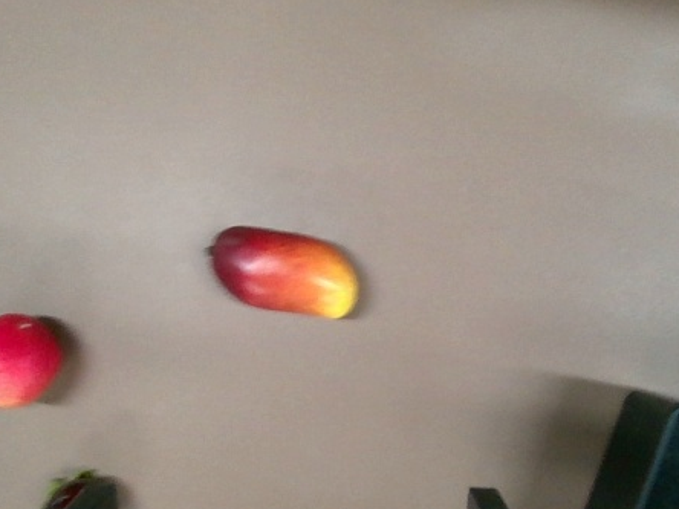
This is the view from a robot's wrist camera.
1. What depth does the camera see pixel (531, 291) at? Tell me briefly.
Around 47.6 cm.
2. Less than 30 cm from the camera: is that where pixel (257, 485) is? True or false?
False
3. please estimate depth for pixel (2, 89)
Tell me briefly.
Around 54.5 cm.
